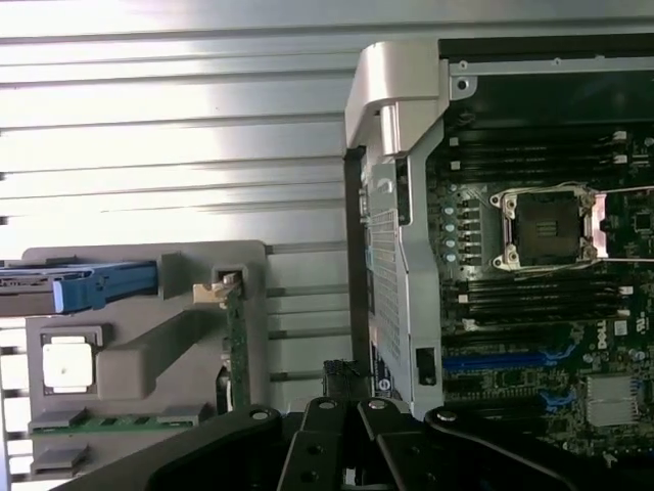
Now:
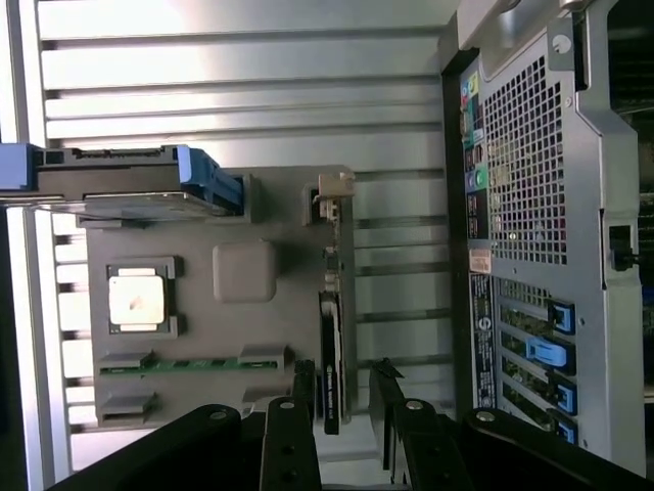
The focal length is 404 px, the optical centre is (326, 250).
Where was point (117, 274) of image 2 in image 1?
[50, 342]
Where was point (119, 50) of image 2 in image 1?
[54, 136]
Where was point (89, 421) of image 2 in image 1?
[27, 472]
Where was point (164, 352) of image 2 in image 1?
[95, 409]
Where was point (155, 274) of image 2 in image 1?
[85, 342]
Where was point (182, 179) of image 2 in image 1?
[57, 309]
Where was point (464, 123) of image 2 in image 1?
[361, 205]
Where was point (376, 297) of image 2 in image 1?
[291, 357]
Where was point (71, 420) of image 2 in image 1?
[11, 471]
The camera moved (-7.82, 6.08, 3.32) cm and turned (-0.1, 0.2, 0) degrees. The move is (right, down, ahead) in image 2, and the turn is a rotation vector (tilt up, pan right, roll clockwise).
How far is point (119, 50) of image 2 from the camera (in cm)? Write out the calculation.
Match in image 1: (54, 136)
Lens distortion: small
Without the rotation = (54, 136) rotated by (0.1, -0.2, 0) degrees = (52, 135)
Disparity in y = 135 - 50 = 85 px
Pixels from centre = 135 - 250 = -115 px
Depth = (focal length * move down - pixels from centre * move ahead) / disparity = (404 * 6.08 - (-115) * 3.32) / 85 = (2456.32 - (-381.8)) / 85 = 2838.12 / 85 = 33.4 cm
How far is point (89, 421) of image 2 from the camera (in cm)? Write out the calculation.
Match in image 1: (27, 472)
Lens distortion: small
Without the rotation = (27, 472) rotated by (0.1, -0.2, 0) degrees = (25, 472)
Disparity in x = 25 - 89 = -64 px
Pixels from centre = 25 - 326 = -301 px
Depth = (focal length * move right - pixels from centre * move ahead) / disparity = (404 * (-7.82) - (-301) * 3.32) / (-64) = (-3159.28 - (-999.32)) / (-64) = -2159.96 / (-64) = 33.7 cm
